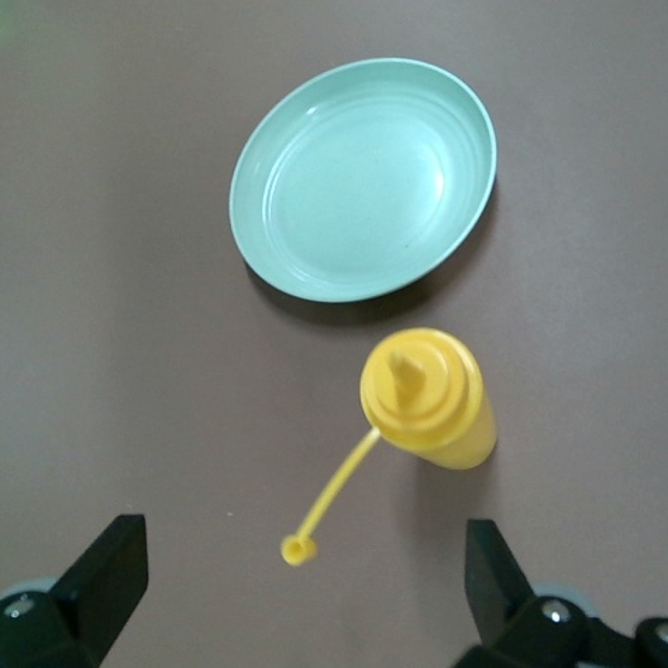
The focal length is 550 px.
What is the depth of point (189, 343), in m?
0.42
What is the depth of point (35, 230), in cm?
51.9
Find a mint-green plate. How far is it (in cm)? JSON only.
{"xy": [364, 181], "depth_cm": 40.7}
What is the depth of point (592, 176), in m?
0.36
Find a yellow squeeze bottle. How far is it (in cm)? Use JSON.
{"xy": [423, 399], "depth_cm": 19.3}
